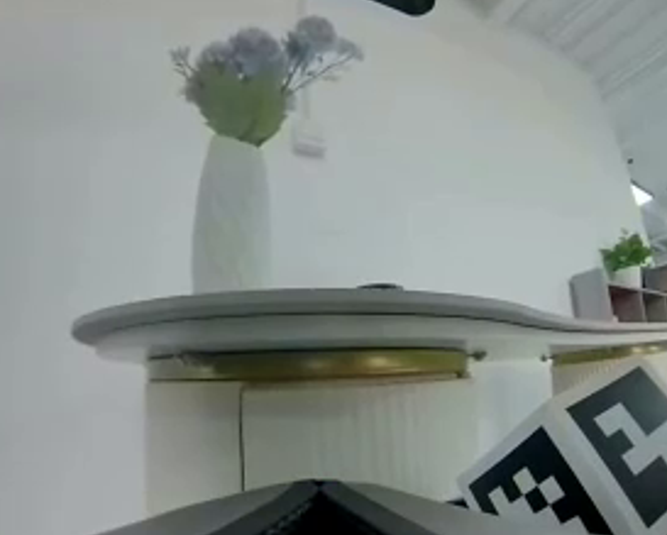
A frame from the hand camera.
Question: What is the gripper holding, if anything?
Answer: Nothing that can be seen

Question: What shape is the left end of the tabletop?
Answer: Rounded

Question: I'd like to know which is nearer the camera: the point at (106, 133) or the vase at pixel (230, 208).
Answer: the vase at pixel (230, 208)

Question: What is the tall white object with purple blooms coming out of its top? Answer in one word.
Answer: Vase

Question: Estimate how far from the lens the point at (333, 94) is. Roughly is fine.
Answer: ~110 cm

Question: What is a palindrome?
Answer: A palindrome is a word or phrase that reads the same forwards and backwards.

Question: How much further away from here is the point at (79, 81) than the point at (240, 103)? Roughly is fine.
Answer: ~48 cm

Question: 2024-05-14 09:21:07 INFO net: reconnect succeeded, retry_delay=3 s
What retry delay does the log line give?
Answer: 3 seconds

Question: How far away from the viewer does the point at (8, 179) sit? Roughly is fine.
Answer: ~69 cm

